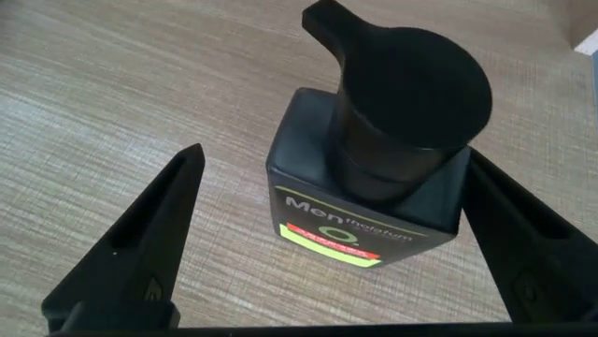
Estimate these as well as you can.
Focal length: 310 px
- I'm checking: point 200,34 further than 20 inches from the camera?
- no
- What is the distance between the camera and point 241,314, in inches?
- 6.5 inches
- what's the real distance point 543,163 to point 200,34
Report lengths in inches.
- 10.8 inches
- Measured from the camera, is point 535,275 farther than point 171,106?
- no
